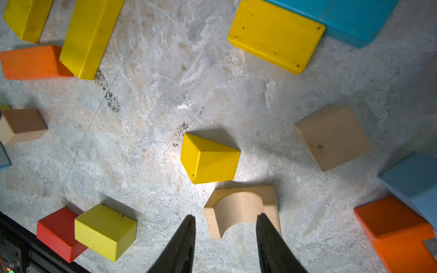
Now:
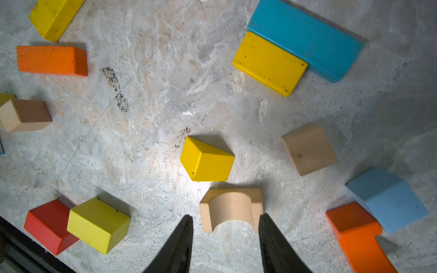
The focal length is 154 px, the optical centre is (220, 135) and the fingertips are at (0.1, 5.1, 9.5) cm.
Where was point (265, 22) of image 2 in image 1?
out of view
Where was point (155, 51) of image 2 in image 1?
[139, 37]
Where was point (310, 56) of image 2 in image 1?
[328, 16]
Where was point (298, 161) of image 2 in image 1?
[318, 153]
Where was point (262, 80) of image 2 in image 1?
[267, 55]
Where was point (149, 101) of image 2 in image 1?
[140, 97]
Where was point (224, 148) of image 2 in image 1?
[227, 143]
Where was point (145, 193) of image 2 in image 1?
[148, 197]
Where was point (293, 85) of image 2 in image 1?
[307, 58]
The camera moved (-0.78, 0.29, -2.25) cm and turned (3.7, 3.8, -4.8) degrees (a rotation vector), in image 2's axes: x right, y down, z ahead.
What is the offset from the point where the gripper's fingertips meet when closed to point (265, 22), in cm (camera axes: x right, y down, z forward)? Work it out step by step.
Same point in image 1: out of view, so can't triangulate
Estimated depth ≈ 13.2 cm
Right of the camera ≈ 3.9 cm
Down from the camera ≈ -9.0 cm
From the fingertips = (right, down, depth) − fingertips = (3.9, -9.0, 13.2) − (0.1, 5.1, 9.5) = (3.8, -14.1, 3.7) cm
Between the fingers? no
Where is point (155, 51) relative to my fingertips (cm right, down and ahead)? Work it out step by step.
Same point in image 1: (139, 37)
Lens distortion: small
Corrected for the turn = (139, 37) rotated by (-3.7, -3.8, 4.8) degrees = (137, 41)
Disparity in x = 137 − 155 = -18 px
Pixels from centre = 137 − 220 = -83 px
Depth = (focal length × move right − pixels from centre × move ahead) / disparity = (154 × (-0.78) − (-83) × (-2.25)) / (-18) = (-120.12 − 186.75) / (-18) = -306.87 / (-18) = 17.0 cm
Right of the camera ≈ -7.3 cm
Down from the camera ≈ -8.7 cm
From the fingertips = (right, down, depth) − fingertips = (-7.3, -8.7, 17.0) − (0.1, 5.1, 9.5) = (-7.4, -13.8, 7.5) cm
Between the fingers? no
